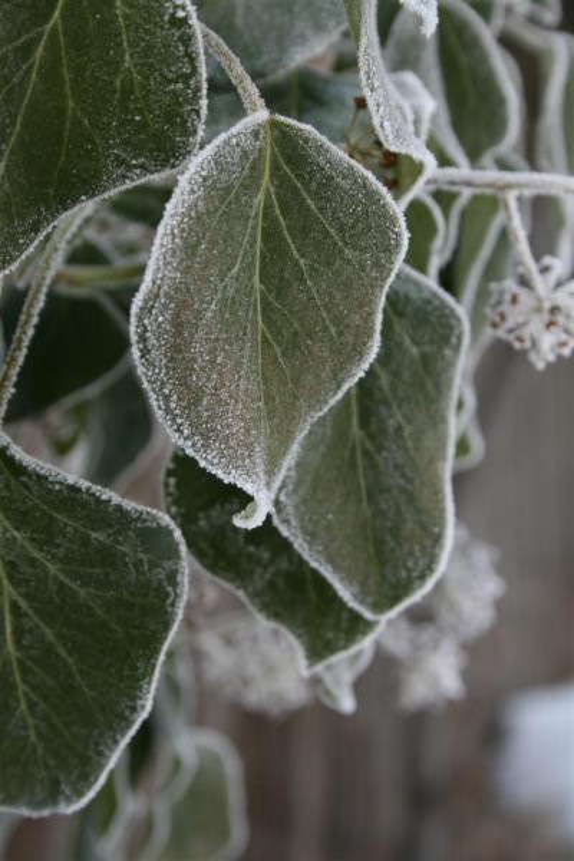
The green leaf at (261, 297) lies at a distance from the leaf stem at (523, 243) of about 7 centimeters.
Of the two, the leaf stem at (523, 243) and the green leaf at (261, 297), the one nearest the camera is the green leaf.
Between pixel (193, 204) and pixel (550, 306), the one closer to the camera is pixel (193, 204).
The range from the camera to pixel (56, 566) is 32 centimeters.
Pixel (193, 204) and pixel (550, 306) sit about 9 centimeters from each other.
